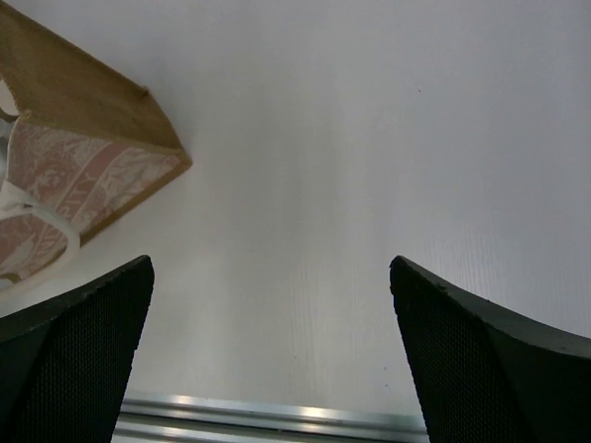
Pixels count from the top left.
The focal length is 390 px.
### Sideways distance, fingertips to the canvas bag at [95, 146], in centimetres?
18.3 centimetres left, approximately.

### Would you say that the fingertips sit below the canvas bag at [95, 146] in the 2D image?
Yes.

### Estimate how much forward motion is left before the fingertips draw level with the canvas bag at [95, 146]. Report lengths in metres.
Approx. 0.222 metres.

